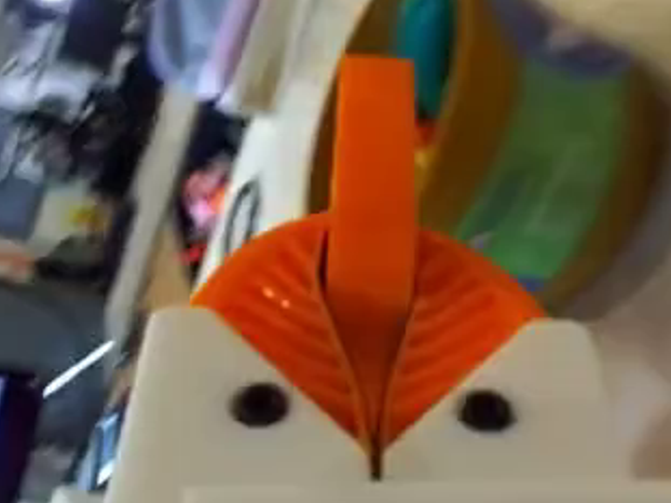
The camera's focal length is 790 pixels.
Operator: Which of point column 121, row 273 and point column 247, row 5 is the camera farther from?
Robot: point column 121, row 273
Operator: Tell me if point column 329, row 3 is nearer to the camera than 130 cm.
Robot: yep
Operator: I'm checking: point column 570, row 126 further than 54 cm from the camera?
Robot: nope
Operator: distance from point column 329, row 3 to point column 247, row 5? Answer in cm. Round it.
Robot: roughly 10 cm
Operator: Is point column 223, row 169 further back in the scene than point column 139, row 154?
Robot: nope
